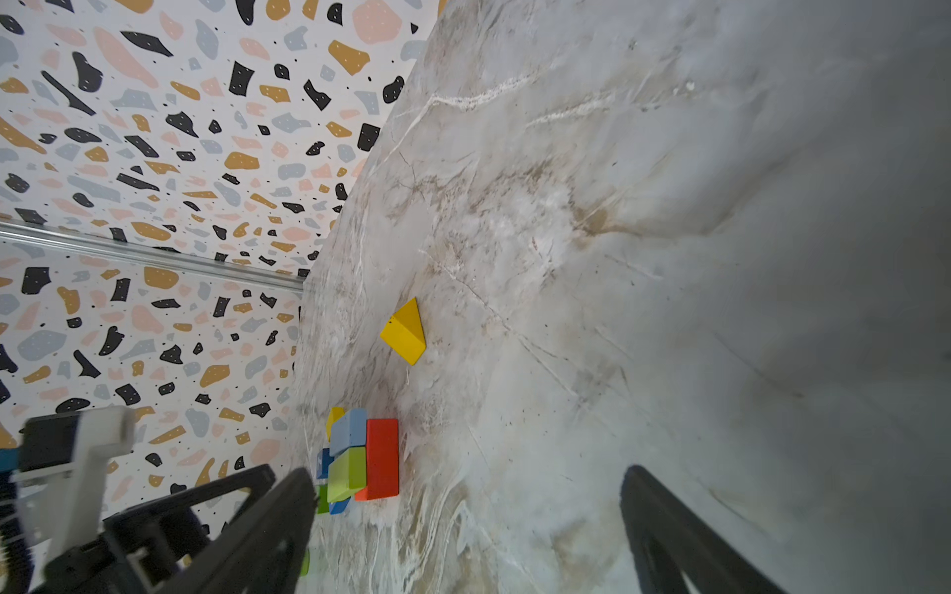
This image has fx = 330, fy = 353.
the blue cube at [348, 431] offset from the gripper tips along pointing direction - 0.145 m
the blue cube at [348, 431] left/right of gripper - Left
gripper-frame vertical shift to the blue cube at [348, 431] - Down: 0.139 m
